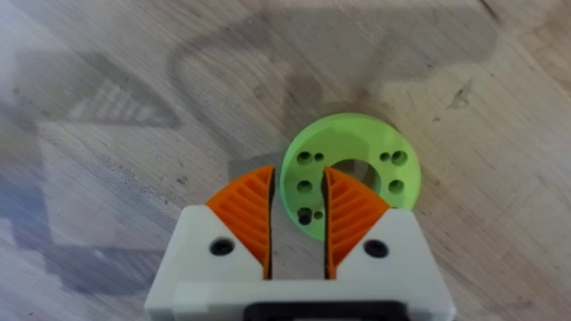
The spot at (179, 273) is 122 millimetres above the table.
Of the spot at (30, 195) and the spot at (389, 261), the spot at (30, 195) is lower.
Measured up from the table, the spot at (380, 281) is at 129 millimetres.
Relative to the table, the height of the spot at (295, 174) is 46 millimetres.
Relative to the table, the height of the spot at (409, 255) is 115 millimetres.
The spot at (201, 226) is 101 millimetres above the table.
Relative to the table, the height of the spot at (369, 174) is 33 millimetres.
